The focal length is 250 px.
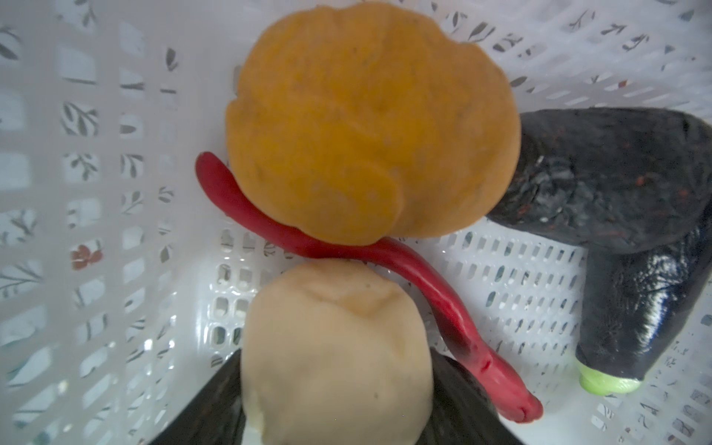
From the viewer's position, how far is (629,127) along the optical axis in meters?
0.08

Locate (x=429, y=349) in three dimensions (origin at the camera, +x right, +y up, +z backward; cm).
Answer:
(3.2, -4.1, -8.4)

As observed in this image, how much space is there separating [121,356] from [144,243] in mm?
37

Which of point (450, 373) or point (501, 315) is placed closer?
point (450, 373)

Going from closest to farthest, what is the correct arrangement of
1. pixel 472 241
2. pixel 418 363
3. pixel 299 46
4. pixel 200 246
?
pixel 299 46 → pixel 418 363 → pixel 200 246 → pixel 472 241

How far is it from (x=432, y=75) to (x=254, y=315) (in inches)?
3.20

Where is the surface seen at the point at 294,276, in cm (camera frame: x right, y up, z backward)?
(-1.4, -1.8, -8.7)

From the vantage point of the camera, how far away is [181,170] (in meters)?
0.09

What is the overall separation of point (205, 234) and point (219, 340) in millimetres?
55

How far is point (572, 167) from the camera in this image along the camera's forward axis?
79 mm

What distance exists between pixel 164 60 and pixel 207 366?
0.13m

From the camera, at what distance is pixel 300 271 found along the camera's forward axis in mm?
88

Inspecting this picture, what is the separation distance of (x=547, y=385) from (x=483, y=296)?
0.347 feet

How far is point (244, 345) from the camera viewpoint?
0.08 metres

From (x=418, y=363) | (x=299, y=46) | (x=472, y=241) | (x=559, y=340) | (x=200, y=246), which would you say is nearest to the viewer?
(x=299, y=46)

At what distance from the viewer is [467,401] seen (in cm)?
6.6

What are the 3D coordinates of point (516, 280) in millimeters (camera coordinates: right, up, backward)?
(113, -35, -154)

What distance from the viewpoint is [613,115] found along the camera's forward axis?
3.37 inches

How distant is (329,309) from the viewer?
0.08 metres

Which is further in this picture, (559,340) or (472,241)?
(559,340)

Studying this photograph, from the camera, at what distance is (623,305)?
134mm

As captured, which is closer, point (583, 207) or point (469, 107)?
point (469, 107)

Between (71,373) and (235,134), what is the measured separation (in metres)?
0.08
